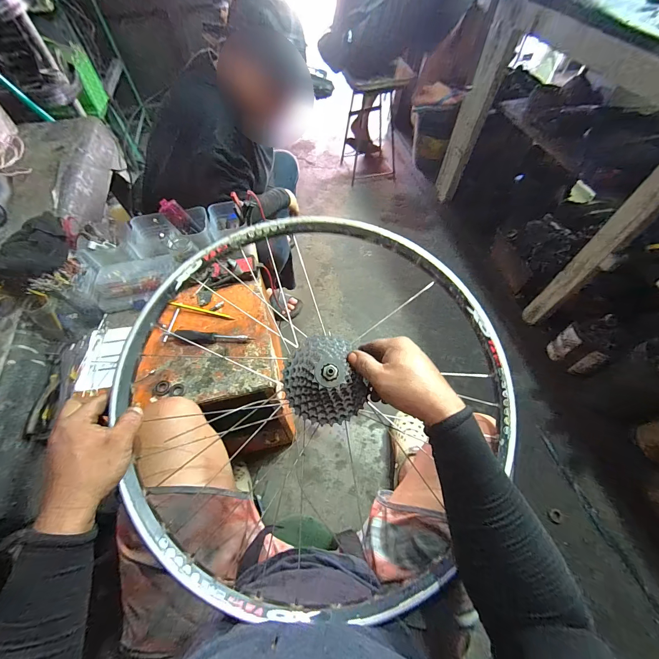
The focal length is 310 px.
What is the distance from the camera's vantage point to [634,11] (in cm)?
72.9

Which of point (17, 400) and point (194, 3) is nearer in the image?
point (17, 400)

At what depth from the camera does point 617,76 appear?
739 millimetres

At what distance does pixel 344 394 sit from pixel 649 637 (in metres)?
1.08

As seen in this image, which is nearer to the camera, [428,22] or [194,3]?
[428,22]

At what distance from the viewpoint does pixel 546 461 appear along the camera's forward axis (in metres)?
0.97

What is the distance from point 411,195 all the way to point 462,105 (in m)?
0.51

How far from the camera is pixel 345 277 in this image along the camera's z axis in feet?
4.54

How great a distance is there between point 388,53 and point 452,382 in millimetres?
1342

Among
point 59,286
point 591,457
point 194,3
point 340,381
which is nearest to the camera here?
point 340,381

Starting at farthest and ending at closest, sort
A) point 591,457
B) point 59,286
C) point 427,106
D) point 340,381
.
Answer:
point 427,106 > point 591,457 > point 59,286 > point 340,381

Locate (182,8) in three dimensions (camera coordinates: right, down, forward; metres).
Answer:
(-0.808, -1.760, 1.682)

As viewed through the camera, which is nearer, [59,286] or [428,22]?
[59,286]

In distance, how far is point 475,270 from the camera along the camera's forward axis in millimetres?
1336

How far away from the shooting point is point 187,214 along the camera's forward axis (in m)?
0.73

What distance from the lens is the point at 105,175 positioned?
3.341 ft

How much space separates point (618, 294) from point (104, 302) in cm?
149.7

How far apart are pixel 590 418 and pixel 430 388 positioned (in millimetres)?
1034

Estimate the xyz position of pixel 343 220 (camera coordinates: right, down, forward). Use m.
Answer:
(0.025, -0.193, 0.542)

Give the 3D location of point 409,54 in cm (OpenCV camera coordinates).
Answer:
(33.0, -113.2, 126.1)

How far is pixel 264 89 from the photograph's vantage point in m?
0.75

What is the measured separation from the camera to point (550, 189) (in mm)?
1295

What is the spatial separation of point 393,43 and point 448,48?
0.741 feet
